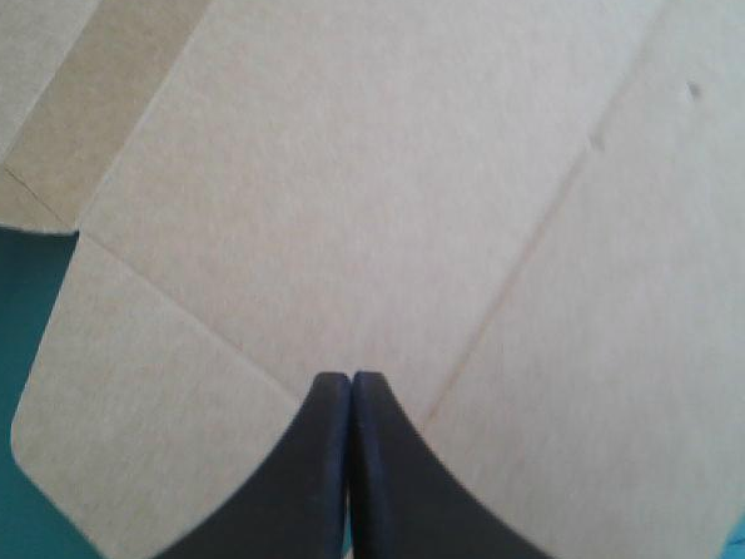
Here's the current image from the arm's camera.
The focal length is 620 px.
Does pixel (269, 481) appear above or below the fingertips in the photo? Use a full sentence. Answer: In the photo, pixel (269, 481) is below the fingertips.
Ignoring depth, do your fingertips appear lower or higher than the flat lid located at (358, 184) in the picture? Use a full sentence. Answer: In the picture, the fingertips appear lower than the flat lid located at (358, 184).
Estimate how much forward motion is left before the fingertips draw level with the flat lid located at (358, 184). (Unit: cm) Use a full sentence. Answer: In the pointing direction, the distance still to close between the jaws and the flat lid located at (358, 184) is 15.7 cm.
